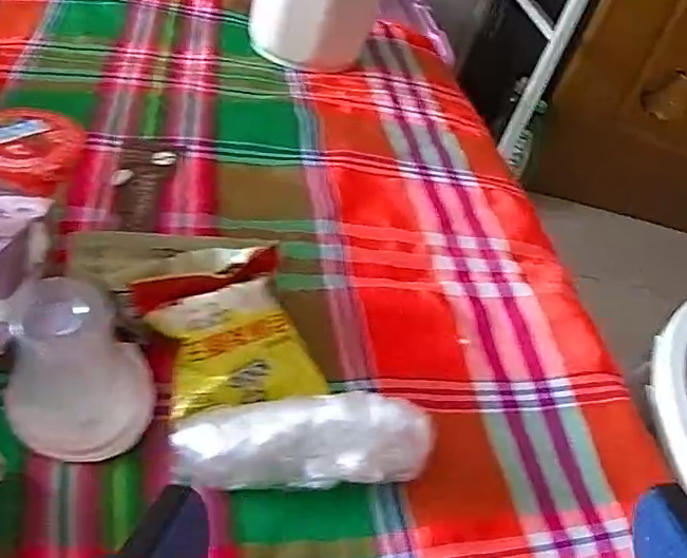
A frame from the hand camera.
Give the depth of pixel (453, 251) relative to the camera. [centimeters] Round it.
About 29 centimeters.
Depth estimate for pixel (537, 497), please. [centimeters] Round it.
About 21 centimeters.
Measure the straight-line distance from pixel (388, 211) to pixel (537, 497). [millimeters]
About 148 millimeters.
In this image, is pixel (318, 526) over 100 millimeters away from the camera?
Yes.
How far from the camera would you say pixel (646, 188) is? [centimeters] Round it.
About 136 centimeters.
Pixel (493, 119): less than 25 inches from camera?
No.
